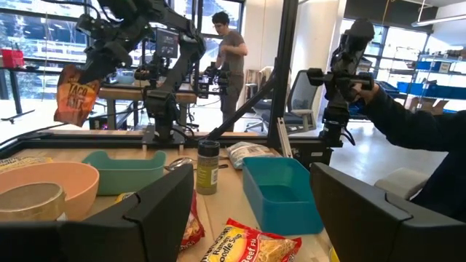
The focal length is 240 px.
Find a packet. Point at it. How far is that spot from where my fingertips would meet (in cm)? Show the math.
Where the fingertips would meet: pixel (256, 174), depth ≈ 11.0 cm
Packet: pixel (243, 244), depth ≈ 29.8 cm
Ahead = object depth - fingertip depth = 29.8 - 11.0 = 18.8 cm
Right of the fingertips ≈ 0.1 cm
Down from the fingertips ≈ 12.2 cm
Straight-line distance = sqrt(ahead^2 + right^2 + down^2) = sqrt(18.8^2 + 0.1^2 + 12.2^2) = 22.4 cm
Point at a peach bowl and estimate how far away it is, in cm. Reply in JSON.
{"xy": [73, 175], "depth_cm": 40.0}
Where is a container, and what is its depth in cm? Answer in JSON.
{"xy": [275, 177], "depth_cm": 54.2}
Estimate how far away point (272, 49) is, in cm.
441.4
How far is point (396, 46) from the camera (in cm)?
459.2
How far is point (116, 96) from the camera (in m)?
1.86
